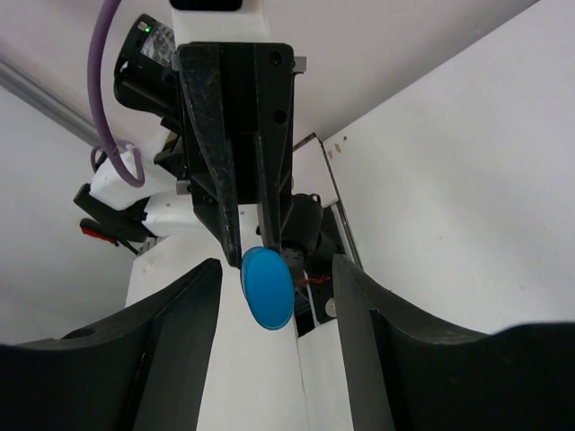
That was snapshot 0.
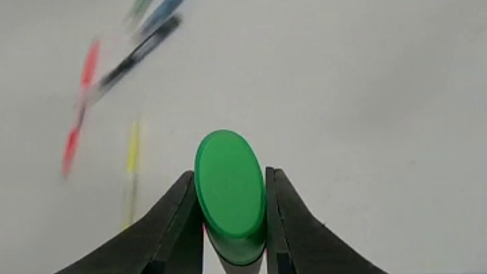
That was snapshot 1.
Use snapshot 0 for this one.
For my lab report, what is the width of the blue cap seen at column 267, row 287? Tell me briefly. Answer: The breadth of the blue cap seen at column 267, row 287 is about 1.6 cm.
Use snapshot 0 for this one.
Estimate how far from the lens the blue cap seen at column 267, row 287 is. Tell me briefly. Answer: The depth of the blue cap seen at column 267, row 287 is 11.7 cm.
